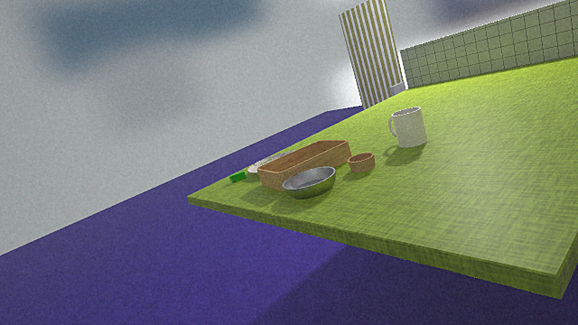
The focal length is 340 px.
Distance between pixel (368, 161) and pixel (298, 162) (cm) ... 28.5
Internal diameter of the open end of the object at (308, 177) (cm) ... 12.3
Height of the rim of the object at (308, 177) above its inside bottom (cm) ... 2.7
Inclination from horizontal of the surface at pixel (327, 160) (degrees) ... 90
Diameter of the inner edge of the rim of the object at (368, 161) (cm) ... 5.8
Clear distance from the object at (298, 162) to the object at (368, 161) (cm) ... 6.8
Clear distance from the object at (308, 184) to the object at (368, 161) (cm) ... 4.5
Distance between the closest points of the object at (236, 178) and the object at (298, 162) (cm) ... 13.5
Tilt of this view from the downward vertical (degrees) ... 77
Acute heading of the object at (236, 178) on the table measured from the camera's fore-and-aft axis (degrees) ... 86
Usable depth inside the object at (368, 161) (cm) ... 2.6
